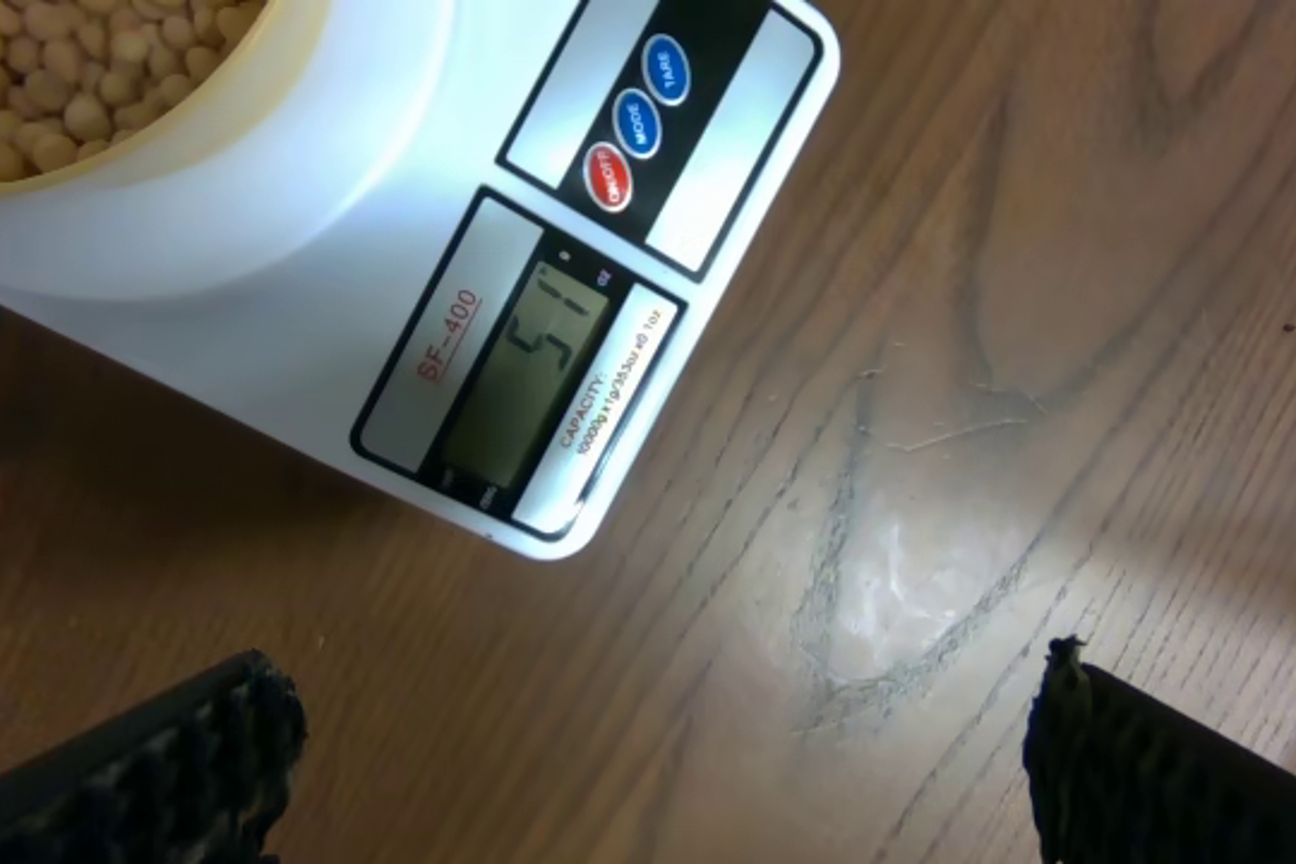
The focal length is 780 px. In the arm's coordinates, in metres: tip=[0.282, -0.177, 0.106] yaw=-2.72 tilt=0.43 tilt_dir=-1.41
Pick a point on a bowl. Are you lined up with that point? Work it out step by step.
Bowl: at (188, 130)
Spot straight below the gripper: (616, 540)
Error right in the image ≈ -0.073 m
Error up in the image ≈ 0.081 m
Image right, in the arm's axes = (cos(yaw), sin(yaw)) = (cos(-2.72), sin(-2.72)) = (-0.912, -0.409)
Image up, in the arm's axes = (-sin(yaw), cos(yaw)) = (0.409, -0.912)
Move = error right × image right + error up × image up = -0.073 × (-0.912, -0.409) + 0.081 × (0.409, -0.912) = (0.100, -0.044) m
New position = tip + move = (0.282, -0.177) + (0.100, -0.044) = (0.382, -0.221) m
Length of the move = √(0.100² + (-0.044)²) = 0.109 m
Lined up (within 0.02 m)? 0.109 ≥ 0.02, so no
